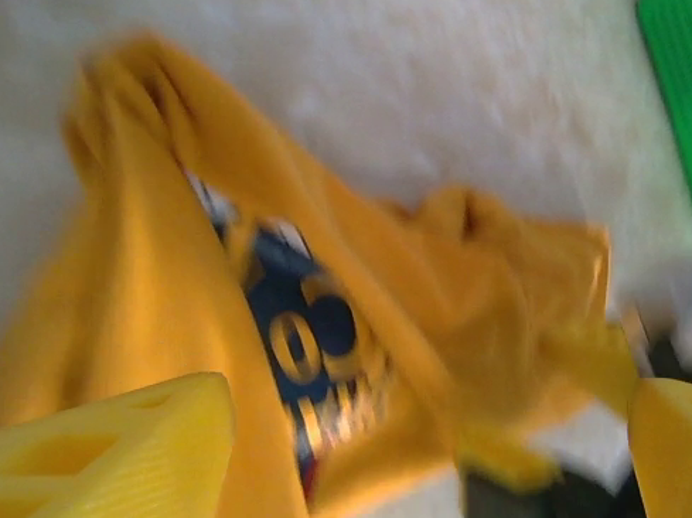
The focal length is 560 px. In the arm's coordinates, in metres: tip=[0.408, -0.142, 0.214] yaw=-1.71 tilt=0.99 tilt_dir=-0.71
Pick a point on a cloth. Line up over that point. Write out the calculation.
Cloth: at (368, 327)
Spot straight below the gripper: (141, 391)
Error right in the image: about 0.073 m
Error up in the image: about 0.027 m
Image right, in the arm's axes = (cos(yaw), sin(yaw)) = (cos(-1.71), sin(-1.71)) = (-0.139, -0.990)
Image up, in the arm's axes = (-sin(yaw), cos(yaw)) = (0.990, -0.139)
Move = error right * image right + error up * image up = 0.073 * (-0.139, -0.990) + 0.027 * (0.990, -0.139) = (0.017, -0.076) m
New position = tip + move = (0.408, -0.142) + (0.017, -0.076) = (0.425, -0.218) m
Length of the move = sqrt(0.017^2 + (-0.076)^2) = 0.078 m
Lined up before moving (within 0.02 m)? 0.078 >= 0.02, so no
